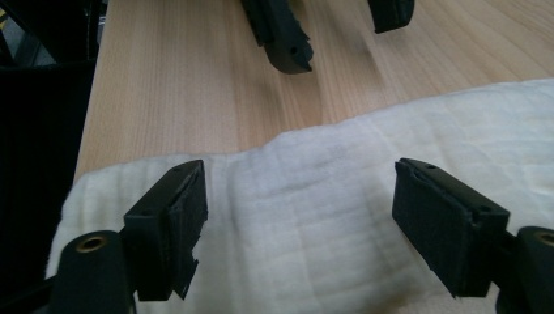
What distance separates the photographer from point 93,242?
0.061 metres

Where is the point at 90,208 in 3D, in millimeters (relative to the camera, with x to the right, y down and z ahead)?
(-85, 24, 129)

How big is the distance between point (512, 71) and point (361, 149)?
0.099 m

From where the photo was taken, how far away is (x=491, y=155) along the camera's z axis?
124mm

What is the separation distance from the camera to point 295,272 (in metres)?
0.111

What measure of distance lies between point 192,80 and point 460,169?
14.2 cm

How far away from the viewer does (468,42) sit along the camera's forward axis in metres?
0.162

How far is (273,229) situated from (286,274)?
0.060 feet

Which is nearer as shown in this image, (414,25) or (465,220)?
(465,220)

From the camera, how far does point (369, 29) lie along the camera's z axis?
0.172 meters

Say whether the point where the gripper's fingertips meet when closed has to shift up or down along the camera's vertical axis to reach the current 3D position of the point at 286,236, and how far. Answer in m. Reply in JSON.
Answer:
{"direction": "down", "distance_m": 0.026}

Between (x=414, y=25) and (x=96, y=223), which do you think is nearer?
(x=96, y=223)

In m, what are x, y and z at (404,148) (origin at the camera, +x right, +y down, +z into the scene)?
(0.059, -0.004, 0.130)

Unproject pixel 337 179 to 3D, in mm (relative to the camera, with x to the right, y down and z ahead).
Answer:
(27, 10, 126)

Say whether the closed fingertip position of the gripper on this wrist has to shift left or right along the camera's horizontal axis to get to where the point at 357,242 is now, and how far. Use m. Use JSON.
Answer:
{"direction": "right", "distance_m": 0.024}

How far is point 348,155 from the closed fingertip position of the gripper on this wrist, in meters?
0.030

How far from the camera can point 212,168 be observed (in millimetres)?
135

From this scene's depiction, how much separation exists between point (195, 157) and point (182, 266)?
7.4 centimetres

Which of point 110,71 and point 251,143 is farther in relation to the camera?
point 110,71

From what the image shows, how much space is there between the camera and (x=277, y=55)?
12.6cm

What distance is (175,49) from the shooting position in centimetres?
17.4

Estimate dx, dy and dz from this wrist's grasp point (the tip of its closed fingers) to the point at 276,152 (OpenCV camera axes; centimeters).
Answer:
(-0.9, -0.9, 2.2)

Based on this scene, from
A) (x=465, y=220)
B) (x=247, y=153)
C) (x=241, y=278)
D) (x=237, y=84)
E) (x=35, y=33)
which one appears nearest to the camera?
(x=465, y=220)

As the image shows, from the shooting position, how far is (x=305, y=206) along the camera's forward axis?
4.86 inches

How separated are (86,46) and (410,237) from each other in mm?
455

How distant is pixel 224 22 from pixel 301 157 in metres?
0.111

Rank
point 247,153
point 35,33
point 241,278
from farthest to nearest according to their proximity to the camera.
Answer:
point 35,33 → point 247,153 → point 241,278
